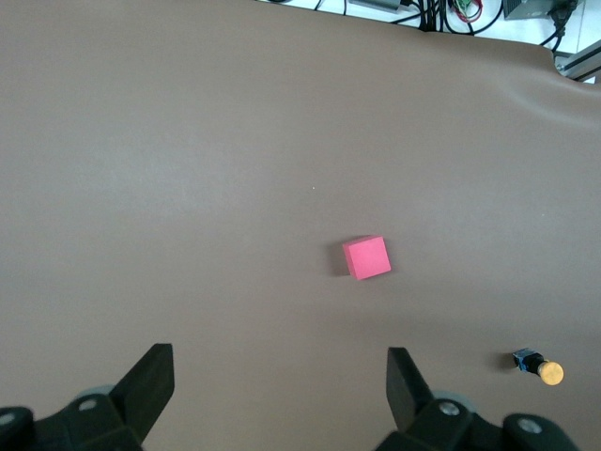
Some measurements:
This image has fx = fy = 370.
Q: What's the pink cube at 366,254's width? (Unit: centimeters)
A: 6.7 centimeters
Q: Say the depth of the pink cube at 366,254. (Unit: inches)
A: 23.7 inches
